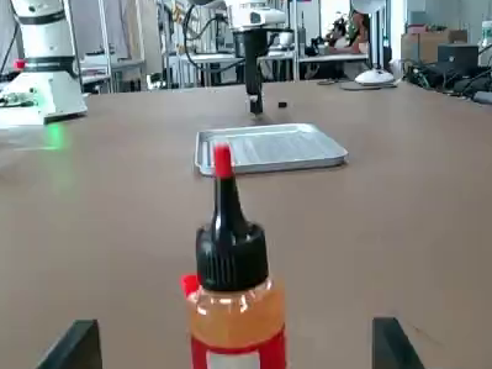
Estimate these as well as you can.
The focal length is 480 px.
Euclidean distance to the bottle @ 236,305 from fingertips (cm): 1.4
